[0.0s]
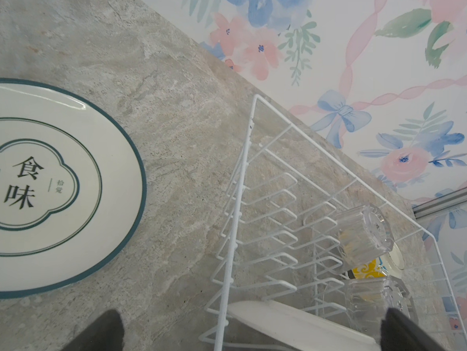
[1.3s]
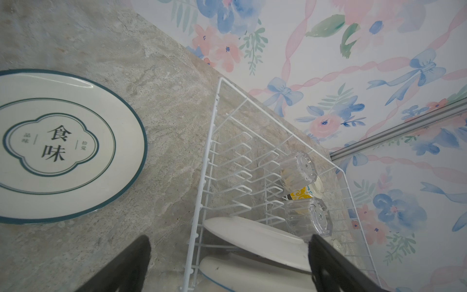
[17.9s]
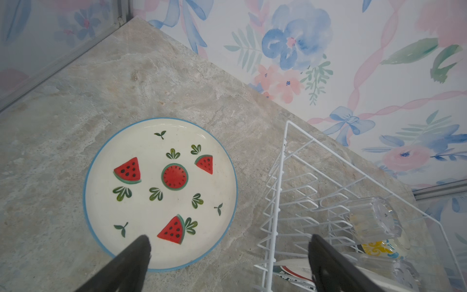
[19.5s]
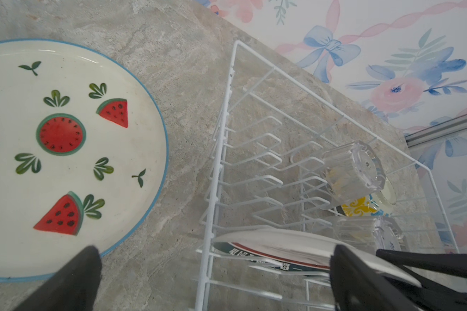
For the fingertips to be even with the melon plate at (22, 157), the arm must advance 4 inches.
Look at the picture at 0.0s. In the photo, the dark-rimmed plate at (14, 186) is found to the left of the gripper.
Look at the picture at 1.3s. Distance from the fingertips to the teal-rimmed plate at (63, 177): 9 inches.
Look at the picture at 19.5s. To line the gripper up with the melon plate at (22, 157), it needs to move 7 inches to the left.
